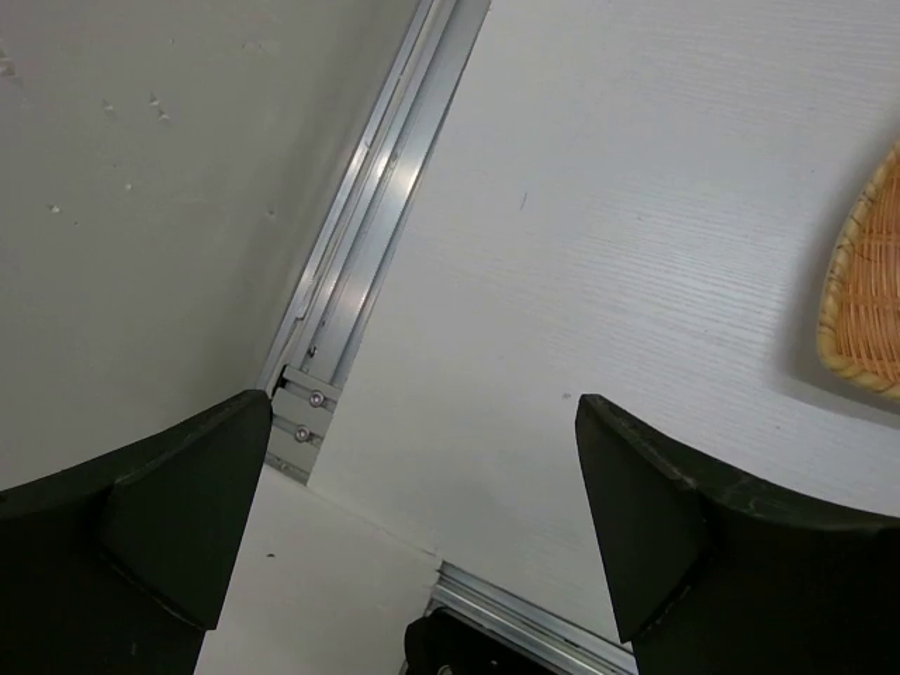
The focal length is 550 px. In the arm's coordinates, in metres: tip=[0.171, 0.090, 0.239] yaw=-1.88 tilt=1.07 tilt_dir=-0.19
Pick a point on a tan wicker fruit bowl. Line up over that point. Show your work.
Tan wicker fruit bowl: pixel (861, 303)
Where the gripper would land: (513, 426)
Gap right in the picture ≈ 0.199 m
Gap up in the picture ≈ 0.066 m
Picture right, in the arm's axes = (cos(yaw), sin(yaw)) = (cos(-1.88), sin(-1.88)) = (-0.304, -0.953)
Picture up, in the arm's axes = (-sin(yaw), cos(yaw)) = (0.953, -0.304)
Move = gap right × picture right + gap up × picture up = 0.199 × (-0.304, -0.953) + 0.066 × (0.953, -0.304) = (0.002, -0.210) m
Target = tip + move = (0.171, 0.090) + (0.002, -0.210) = (0.173, -0.120) m
Length of the move = √(0.002² + (-0.210)²) = 0.210 m
Lined up already (within 0.02 m)? 0.210 ≥ 0.02, so no
